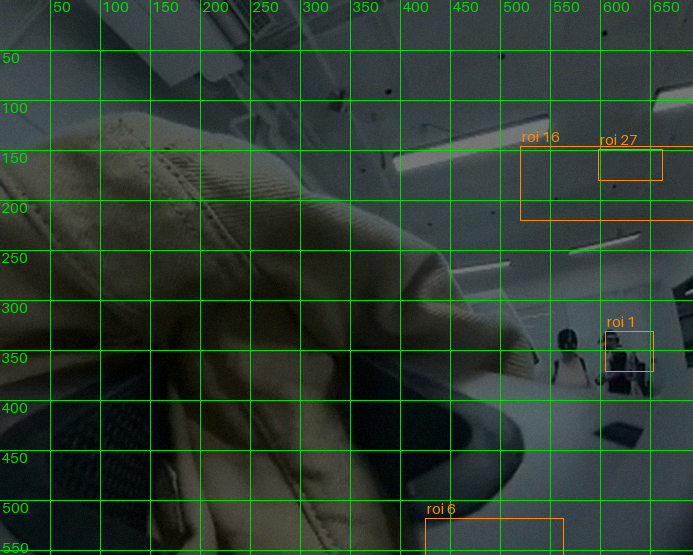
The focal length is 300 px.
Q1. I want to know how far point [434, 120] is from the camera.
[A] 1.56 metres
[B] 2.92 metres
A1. B

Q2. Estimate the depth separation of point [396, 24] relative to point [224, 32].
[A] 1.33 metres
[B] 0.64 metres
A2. B

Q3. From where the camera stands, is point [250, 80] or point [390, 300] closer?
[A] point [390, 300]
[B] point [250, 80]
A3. A

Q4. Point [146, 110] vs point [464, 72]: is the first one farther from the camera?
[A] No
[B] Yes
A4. A

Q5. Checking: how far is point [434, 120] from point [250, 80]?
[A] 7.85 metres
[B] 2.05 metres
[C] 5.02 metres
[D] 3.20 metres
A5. B

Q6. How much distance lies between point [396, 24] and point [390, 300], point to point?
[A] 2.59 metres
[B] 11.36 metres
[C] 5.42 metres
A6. A

